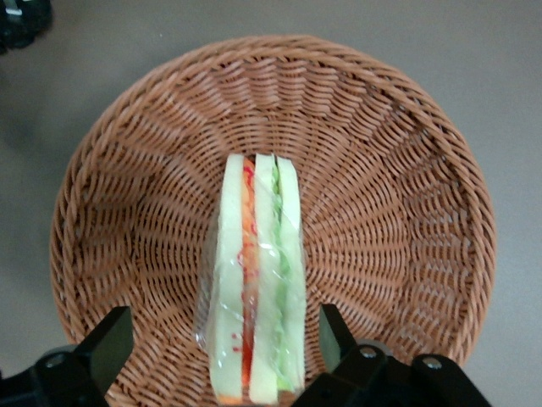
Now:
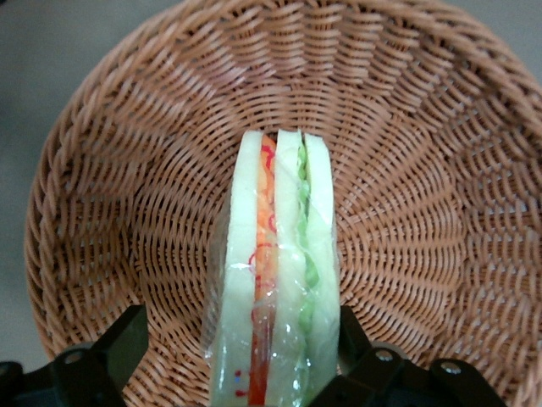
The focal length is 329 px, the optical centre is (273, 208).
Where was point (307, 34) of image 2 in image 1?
[280, 80]
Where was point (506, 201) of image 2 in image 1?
[438, 213]
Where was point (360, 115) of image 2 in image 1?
[323, 142]
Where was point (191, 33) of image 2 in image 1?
[188, 79]
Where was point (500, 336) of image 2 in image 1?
[433, 321]
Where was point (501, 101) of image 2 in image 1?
[428, 137]
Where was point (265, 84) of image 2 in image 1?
[247, 115]
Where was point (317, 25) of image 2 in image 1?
[287, 74]
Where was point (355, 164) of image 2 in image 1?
[319, 182]
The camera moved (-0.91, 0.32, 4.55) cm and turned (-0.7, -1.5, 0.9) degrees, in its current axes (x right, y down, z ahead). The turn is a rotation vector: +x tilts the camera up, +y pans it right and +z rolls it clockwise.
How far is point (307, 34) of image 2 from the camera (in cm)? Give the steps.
Same point in image 1: (280, 80)
Lens distortion: small
With the camera's turn undone = (280, 80) rotated by (0.7, 1.5, -0.9) degrees = (287, 75)
Disparity in y = 75 − 34 = 41 px
Pixels from centre = 75 − 208 = -133 px
Depth = (focal length × move down − pixels from centre × move ahead) / disparity = (329 × 0.32 − (-133) × 4.55) / 41 = (105.28 − (-605.15)) / 41 = 710.43 / 41 = 17.3 cm
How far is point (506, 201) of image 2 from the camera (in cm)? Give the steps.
Same point in image 1: (438, 213)
Lens distortion: small
With the camera's turn undone = (438, 213) rotated by (0.7, 1.5, -0.9) degrees = (449, 206)
Disparity in x = 449 − 506 = -57 px
Pixels from centre = 449 − 273 = 176 px
Depth = (focal length × move right − pixels from centre × move ahead) / disparity = (329 × (-0.91) − 176 × 4.55) / (-57) = (-299.39 − 800.8) / (-57) = -1100.19 / (-57) = 19.3 cm
